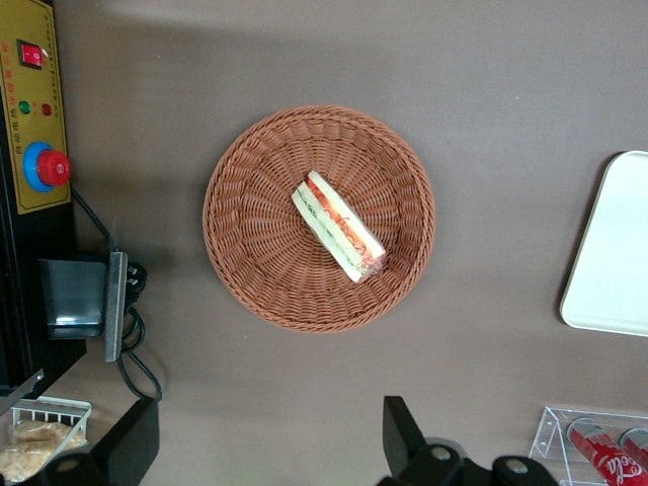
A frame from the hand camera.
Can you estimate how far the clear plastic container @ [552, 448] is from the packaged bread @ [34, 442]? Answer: Approximately 32.0 in
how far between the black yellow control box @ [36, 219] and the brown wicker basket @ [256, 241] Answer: Approximately 10.1 in
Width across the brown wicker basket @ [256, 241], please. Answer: Approximately 11.5 in
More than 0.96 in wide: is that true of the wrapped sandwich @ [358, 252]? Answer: Yes
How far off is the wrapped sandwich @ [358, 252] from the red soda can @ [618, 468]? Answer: Approximately 19.7 in
